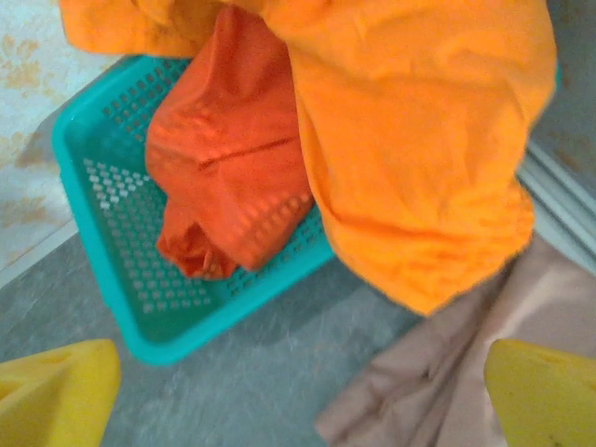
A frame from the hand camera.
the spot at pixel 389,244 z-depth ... 8 inches
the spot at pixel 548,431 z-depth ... 3 inches
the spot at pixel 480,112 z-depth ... 7 inches
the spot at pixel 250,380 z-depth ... 13 inches
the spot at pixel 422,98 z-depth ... 7 inches
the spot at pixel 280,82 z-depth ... 13 inches
